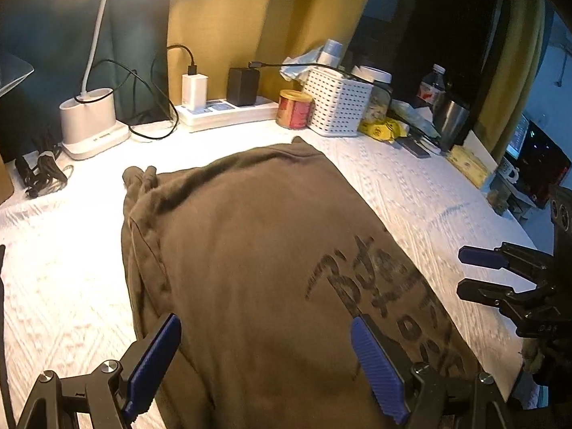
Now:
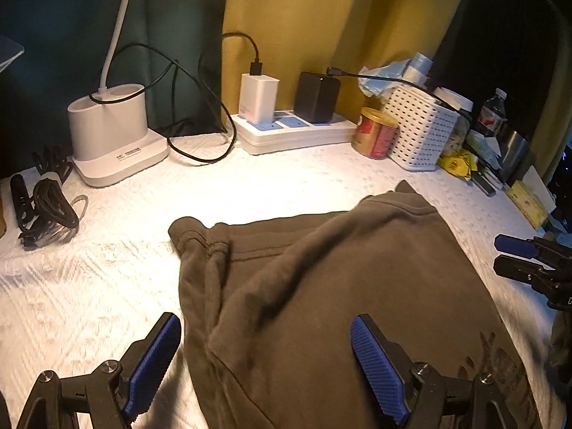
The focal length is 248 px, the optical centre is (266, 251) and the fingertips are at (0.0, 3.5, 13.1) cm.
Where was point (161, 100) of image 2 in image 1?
[125, 100]
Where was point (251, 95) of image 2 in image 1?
[188, 90]
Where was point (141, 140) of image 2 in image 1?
[111, 128]
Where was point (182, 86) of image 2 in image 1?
[140, 89]
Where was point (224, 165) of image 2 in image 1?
[167, 141]
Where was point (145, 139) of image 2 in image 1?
[114, 127]
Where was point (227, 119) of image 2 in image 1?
[172, 109]
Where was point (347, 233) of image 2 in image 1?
[229, 166]
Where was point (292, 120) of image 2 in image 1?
[222, 105]
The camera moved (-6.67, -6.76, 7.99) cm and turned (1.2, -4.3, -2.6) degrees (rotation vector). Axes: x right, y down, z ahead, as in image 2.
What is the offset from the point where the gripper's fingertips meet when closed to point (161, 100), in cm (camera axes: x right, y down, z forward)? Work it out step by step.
Match in image 1: (125, 100)
Lens distortion: too large to triangulate
Estimated depth ~ 23.5 cm
Right of the camera ~ -12.5 cm
Down from the camera ~ -17.8 cm
Offset = (right, down, depth) - fingertips = (-12.5, -17.8, 23.5) - (0.0, 3.5, 13.1) = (-12.5, -21.3, 10.4) cm
Between the fingers? no
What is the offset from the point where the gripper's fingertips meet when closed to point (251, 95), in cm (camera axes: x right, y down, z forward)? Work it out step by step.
Match in image 1: (188, 90)
Lens distortion: too large to triangulate
Estimated depth ~ 23.7 cm
Right of the camera ~ -1.6 cm
Down from the camera ~ -17.4 cm
Offset = (right, down, depth) - fingertips = (-1.6, -17.4, 23.7) - (0.0, 3.5, 13.1) = (-1.6, -20.9, 10.6) cm
Between the fingers? no
